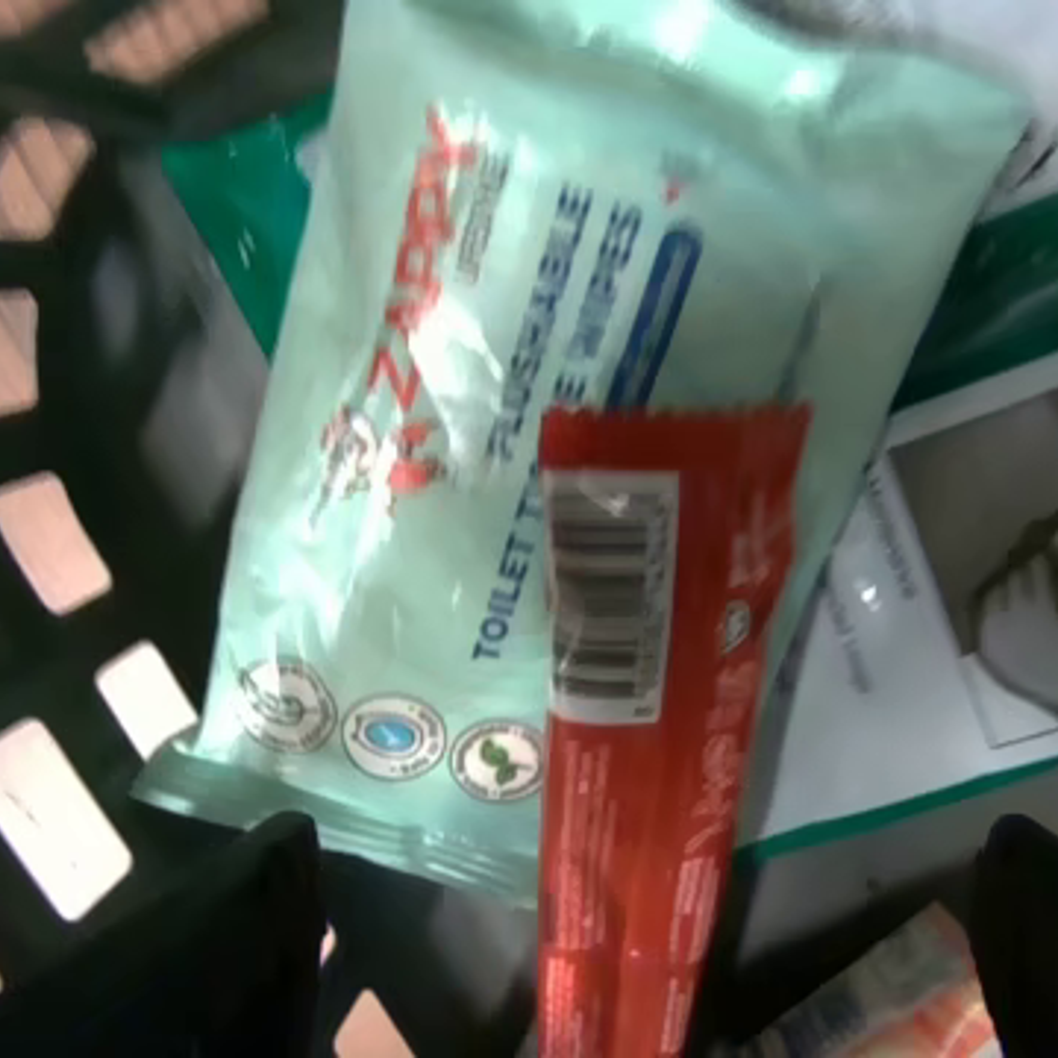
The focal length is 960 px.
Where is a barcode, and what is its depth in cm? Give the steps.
Location: (609, 504)
Edges: (553, 598), (671, 598)
Span in the image = 671 - 553 = 118 px
True span ≈ 1.4 cm
Depth = focal length * true span / span in the image = 960 * 1.4 / 118 = 11.4 cm
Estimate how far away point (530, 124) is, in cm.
10.5
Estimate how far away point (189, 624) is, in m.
0.15
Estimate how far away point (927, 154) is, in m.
0.11
